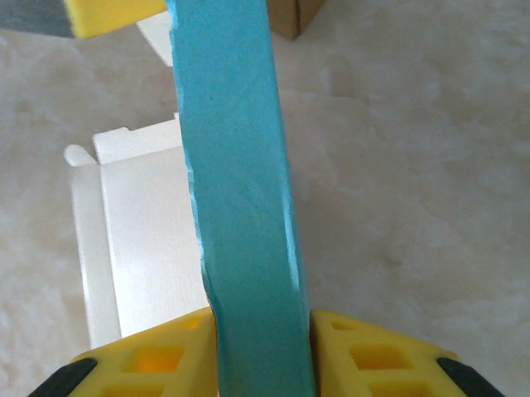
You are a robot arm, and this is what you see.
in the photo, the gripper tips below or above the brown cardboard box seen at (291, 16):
below
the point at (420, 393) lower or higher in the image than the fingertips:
lower
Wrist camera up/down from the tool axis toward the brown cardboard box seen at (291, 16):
up
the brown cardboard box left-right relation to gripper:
right
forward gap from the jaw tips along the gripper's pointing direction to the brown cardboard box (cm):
22.5
